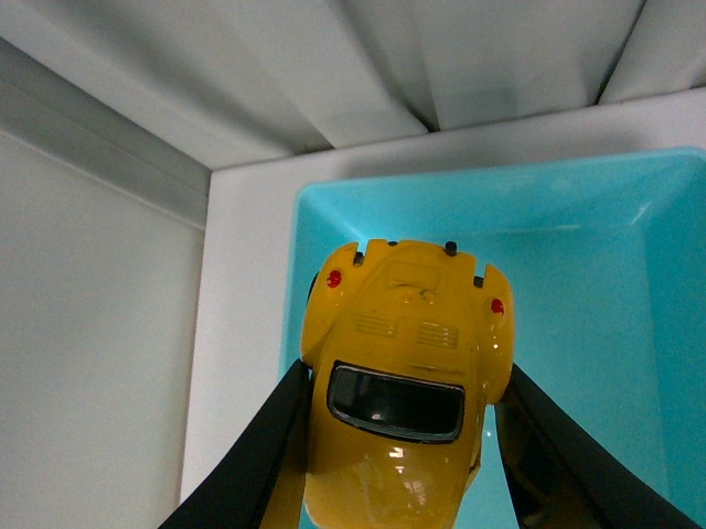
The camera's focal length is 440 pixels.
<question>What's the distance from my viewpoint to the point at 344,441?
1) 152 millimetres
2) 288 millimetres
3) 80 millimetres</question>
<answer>3</answer>
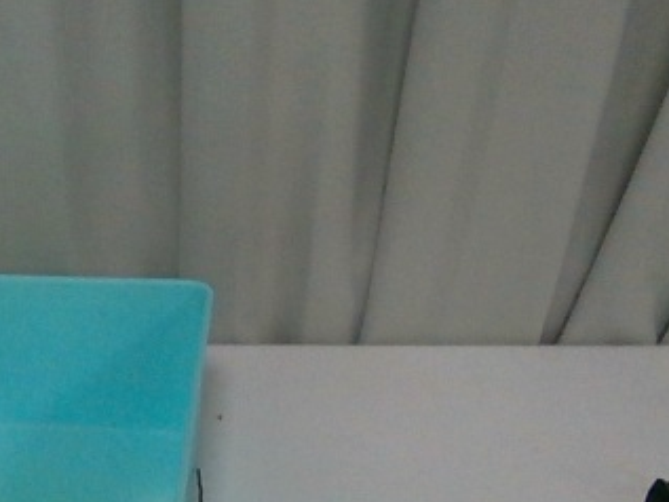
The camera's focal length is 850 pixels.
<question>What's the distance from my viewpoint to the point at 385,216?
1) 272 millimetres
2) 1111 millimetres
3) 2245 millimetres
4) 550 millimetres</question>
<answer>4</answer>
